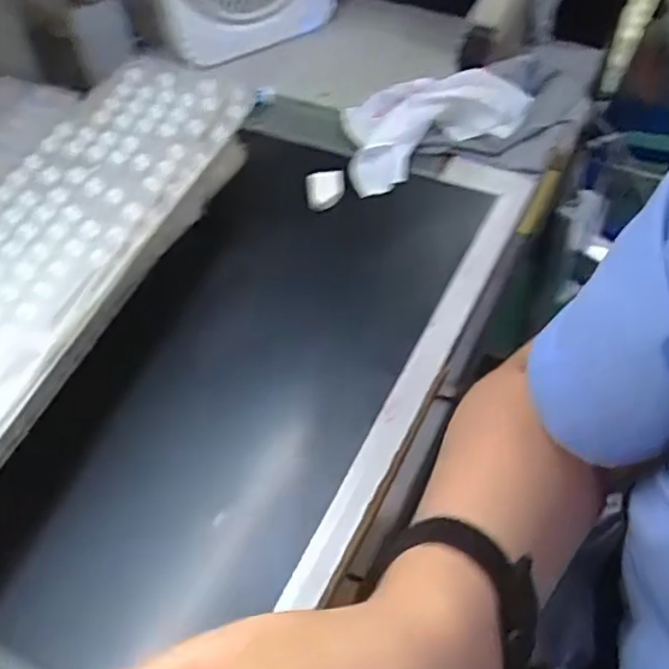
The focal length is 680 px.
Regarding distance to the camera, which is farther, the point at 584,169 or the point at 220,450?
the point at 584,169

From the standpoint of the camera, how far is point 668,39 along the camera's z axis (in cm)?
138.9

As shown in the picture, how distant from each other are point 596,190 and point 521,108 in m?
0.48

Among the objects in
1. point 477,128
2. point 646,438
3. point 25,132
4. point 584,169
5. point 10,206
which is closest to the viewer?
point 646,438

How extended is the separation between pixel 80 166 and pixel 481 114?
0.38 meters

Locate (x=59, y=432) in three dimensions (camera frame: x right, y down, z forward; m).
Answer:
(-0.205, 0.073, 0.506)

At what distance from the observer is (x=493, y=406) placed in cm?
39.4

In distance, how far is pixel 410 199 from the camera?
625 mm

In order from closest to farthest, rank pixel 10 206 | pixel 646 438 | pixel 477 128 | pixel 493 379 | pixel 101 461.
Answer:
pixel 646 438, pixel 493 379, pixel 10 206, pixel 101 461, pixel 477 128

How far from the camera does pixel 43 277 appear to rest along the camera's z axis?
44.1cm

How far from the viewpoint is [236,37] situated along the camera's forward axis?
0.81 metres

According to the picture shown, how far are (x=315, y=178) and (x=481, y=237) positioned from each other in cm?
16.0

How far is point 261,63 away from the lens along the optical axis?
83.9 cm

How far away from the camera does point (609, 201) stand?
112.4 centimetres

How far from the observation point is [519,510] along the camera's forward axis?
1.189ft

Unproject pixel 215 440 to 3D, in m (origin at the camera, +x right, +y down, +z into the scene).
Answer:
(-0.097, 0.087, 0.558)

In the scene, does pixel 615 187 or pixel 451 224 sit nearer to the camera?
pixel 451 224

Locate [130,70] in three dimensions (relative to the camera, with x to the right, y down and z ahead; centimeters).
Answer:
(-18.1, -23.4, 60.2)

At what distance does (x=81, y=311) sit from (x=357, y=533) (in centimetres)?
22.6

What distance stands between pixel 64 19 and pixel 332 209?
372 millimetres

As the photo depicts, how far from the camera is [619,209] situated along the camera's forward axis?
1.11 m

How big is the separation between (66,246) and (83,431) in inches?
5.73

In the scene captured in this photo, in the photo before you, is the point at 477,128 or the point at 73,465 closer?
the point at 73,465
